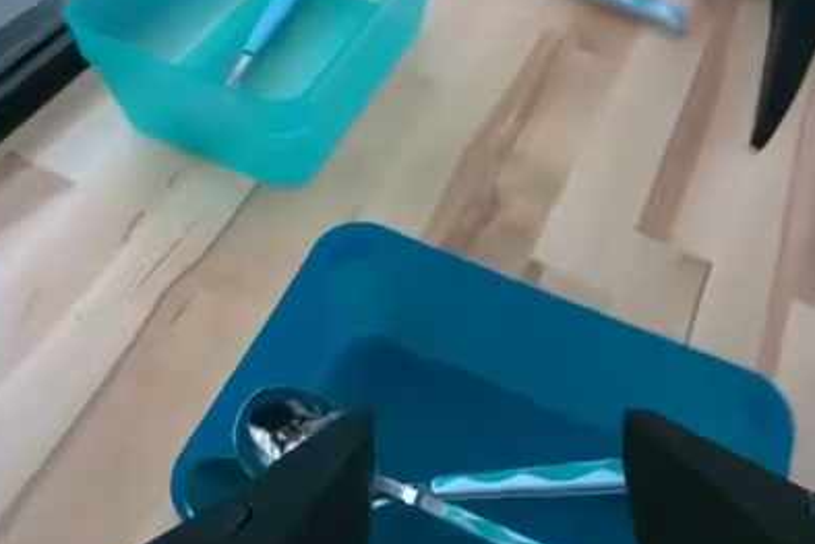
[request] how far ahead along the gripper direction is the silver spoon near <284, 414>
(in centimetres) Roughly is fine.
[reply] 9
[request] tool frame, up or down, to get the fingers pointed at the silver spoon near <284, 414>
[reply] down
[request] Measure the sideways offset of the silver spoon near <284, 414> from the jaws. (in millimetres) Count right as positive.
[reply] -60
